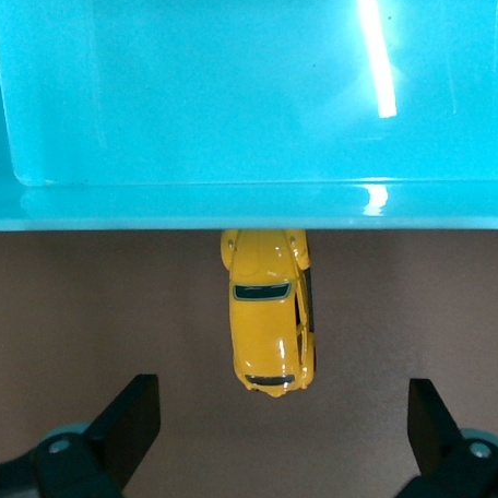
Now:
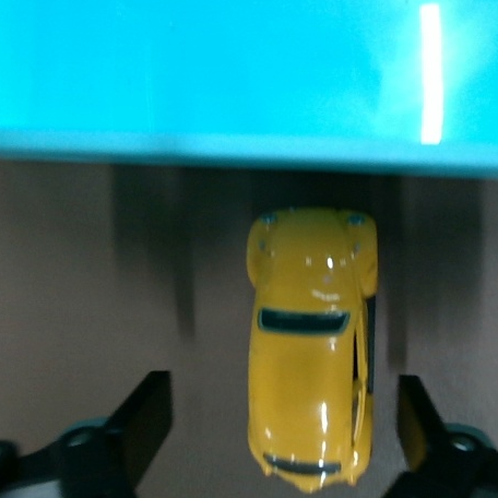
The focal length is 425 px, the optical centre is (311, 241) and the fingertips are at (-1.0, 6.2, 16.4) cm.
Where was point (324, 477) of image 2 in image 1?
[286, 386]
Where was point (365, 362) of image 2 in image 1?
[305, 312]
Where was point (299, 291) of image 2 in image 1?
[258, 271]
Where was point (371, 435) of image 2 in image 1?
[314, 358]
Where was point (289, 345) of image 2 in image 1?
[254, 307]
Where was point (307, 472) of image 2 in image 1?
[274, 384]
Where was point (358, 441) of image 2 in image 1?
[305, 362]
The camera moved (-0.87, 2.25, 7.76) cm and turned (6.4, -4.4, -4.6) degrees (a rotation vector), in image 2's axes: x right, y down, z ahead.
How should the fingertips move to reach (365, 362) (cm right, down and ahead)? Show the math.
Match in image 1: (305, 312)
Lens distortion: small
Corrected for the turn = (305, 312) rotated by (-6.4, 4.4, 4.6) degrees = (330, 363)
Parallax in x = 330 - 365 = -35 px
Pixels from centre = 330 - 311 = 19 px
Depth = (focal length * move right - pixels from centre * move ahead) / parallax = (425 * (-0.87) - 19 * 7.76) / (-35) = (-369.75 - 147.44) / (-35) = -517.19 / (-35) = 14.8 cm
Right of the camera = (x - centre x) * depth / focal length = (365 - 311) * 14.8 / 425 = 1.9 cm
Down from the camera = (y - centre y) * depth / focal length = (362 - 241) * 14.8 / 425 = 4.2 cm
Offset = (right, down, depth) - fingertips = (1.9, 4.2, 14.8) - (-1.0, 6.2, 16.4) = (2.9, -2.0, -1.6) cm
Between the fingers? no
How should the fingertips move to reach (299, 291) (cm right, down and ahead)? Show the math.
Match in image 1: (258, 271)
Lens distortion: small
Corrected for the turn = (258, 271) rotated by (-6.4, 4.4, 4.6) degrees = (286, 316)
Parallax in y = 316 - 291 = 25 px
Pixels from centre = 316 - 241 = 75 px
Depth = (focal length * move down - pixels from centre * move ahead) / parallax = (425 * 2.25 - 75 * 7.76) / 25 = (956.25 - 582) / 25 = 374.25 / 25 = 15.0 cm
Right of the camera = (x - centre x) * depth / focal length = (299 - 311) * 15.0 / 425 = -0.4 cm
Down from the camera = (y - centre y) * depth / focal length = (291 - 241) * 15.0 / 425 = 1.8 cm
Offset = (right, down, depth) - fingertips = (-0.4, 1.8, 15.0) - (-1.0, 6.2, 16.4) = (0.6, -4.4, -1.4) cm
Between the fingers? no
